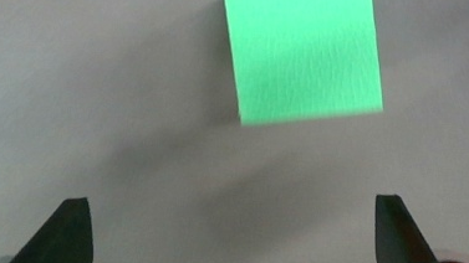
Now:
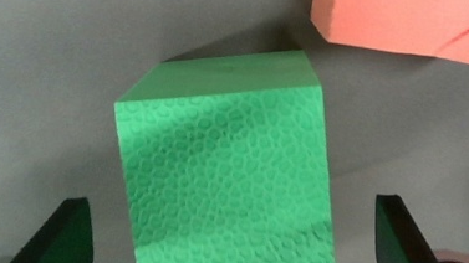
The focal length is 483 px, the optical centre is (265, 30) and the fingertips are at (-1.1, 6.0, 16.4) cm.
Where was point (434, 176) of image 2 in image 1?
[451, 69]
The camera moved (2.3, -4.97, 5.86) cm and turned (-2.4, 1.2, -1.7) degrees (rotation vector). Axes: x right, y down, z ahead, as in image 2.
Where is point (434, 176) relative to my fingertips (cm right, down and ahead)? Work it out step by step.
Same point in image 1: (451, 69)
Lens distortion: small
Without the rotation = (451, 69) rotated by (2.4, -1.2, 1.7) degrees = (438, 54)
Parallax in y = 54 - 176 = -122 px
Pixels from centre = 54 - 30 = 24 px
Depth = (focal length * move down - pixels from centre * move ahead) / parallax = (483 * (-4.97) - 24 * 5.86) / (-122) = (-2400.51 - 140.64) / (-122) = -2541.15 / (-122) = 20.8 cm
Right of the camera = (x - centre x) * depth / focal length = (434 - 265) * 20.8 / 483 = 7.3 cm
Down from the camera = (y - centre y) * depth / focal length = (176 - 30) * 20.8 / 483 = 6.3 cm
From the fingertips = (right, down, depth) - fingertips = (7.3, 6.3, 20.8) - (-1.1, 6.0, 16.4) = (8.4, 0.3, 4.4) cm
If I closed now, would that point be between the fingertips? no
